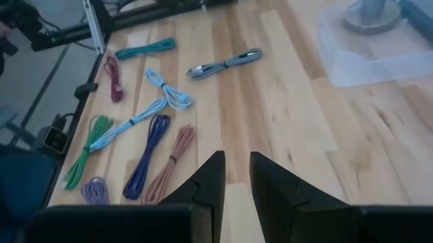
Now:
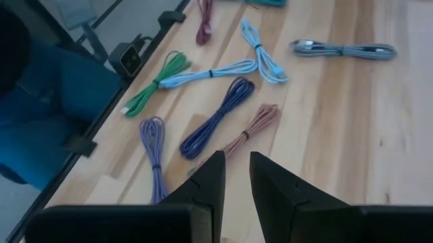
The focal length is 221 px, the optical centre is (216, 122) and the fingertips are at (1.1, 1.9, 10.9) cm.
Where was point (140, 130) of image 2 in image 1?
[83, 195]
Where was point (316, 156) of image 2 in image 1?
[233, 150]
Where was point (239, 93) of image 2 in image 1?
[158, 128]
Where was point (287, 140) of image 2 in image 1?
[207, 147]
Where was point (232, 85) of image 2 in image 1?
[151, 124]
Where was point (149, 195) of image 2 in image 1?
out of view
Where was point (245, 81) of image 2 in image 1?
[160, 116]
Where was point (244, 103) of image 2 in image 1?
[166, 134]
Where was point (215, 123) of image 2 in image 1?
[146, 160]
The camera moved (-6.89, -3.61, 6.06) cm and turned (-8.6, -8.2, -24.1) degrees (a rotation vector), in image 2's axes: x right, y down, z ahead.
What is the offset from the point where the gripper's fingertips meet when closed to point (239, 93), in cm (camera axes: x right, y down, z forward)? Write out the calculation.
In image 1: (158, 128)
Lens distortion: small
Without the rotation = (158, 128) rotated by (8.6, 8.2, 24.1) degrees = (199, 78)
Disparity in x = 199 - 239 = -40 px
Pixels from centre = 199 - 216 = -17 px
Depth = (focal length × move right - pixels from centre × move ahead) / disparity = (221 × (-6.89) - (-17) × 6.06) / (-40) = (-1522.69 - (-103.02)) / (-40) = -1419.67 / (-40) = 35.5 cm
Right of the camera = (x - centre x) × depth / focal length = (239 - 216) × 35.5 / 221 = 3.7 cm
Down from the camera = (y - centre y) × depth / focal length = (93 - 122) × 35.5 / 221 = -4.7 cm
Offset = (right, down, depth) - fingertips = (3.7, -4.7, 35.5) - (1.1, 1.9, 10.9) = (2.6, -6.6, 24.6) cm
Between the fingers? no
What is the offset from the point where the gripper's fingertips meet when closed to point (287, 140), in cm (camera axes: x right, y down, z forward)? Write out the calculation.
In image 1: (207, 147)
Lens distortion: small
Without the rotation = (207, 147) rotated by (8.6, 8.2, 24.1) degrees = (235, 115)
Disparity in x = 235 - 287 = -52 px
Pixels from centre = 235 - 216 = 19 px
Depth = (focal length × move right - pixels from centre × move ahead) / disparity = (221 × (-6.89) - 19 × 6.06) / (-52) = (-1522.69 - 115.14) / (-52) = -1637.83 / (-52) = 31.5 cm
Right of the camera ≈ 10.3 cm
Down from the camera ≈ 2.5 cm
Offset = (right, down, depth) - fingertips = (10.3, 2.5, 31.5) - (1.1, 1.9, 10.9) = (9.2, 0.6, 20.6) cm
Between the fingers? no
